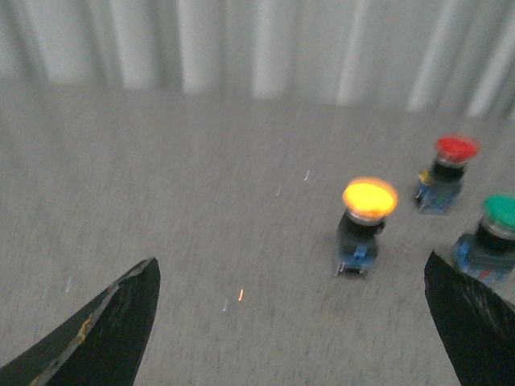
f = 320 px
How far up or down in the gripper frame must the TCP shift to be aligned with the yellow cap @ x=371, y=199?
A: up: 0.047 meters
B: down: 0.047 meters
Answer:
B: down: 0.047 meters
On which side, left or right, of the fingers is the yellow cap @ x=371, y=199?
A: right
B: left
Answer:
A: right
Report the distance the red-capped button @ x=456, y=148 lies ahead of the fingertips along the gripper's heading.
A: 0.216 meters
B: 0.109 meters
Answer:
A: 0.216 meters
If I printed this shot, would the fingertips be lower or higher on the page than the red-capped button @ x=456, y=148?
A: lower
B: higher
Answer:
A: lower
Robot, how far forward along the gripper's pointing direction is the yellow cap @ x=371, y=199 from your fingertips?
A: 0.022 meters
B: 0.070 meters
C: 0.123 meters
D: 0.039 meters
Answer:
C: 0.123 meters
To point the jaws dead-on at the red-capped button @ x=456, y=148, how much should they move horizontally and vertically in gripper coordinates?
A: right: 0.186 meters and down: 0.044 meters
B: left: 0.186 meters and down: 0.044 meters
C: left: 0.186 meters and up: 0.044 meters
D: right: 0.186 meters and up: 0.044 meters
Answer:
A: right: 0.186 meters and down: 0.044 meters
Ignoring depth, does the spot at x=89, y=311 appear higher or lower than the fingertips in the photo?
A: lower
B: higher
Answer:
A: lower
